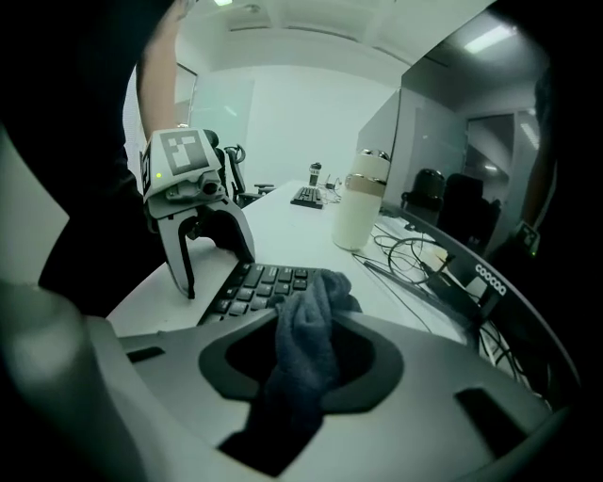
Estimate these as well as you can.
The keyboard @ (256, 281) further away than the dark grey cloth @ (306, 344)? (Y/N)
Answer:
Y.
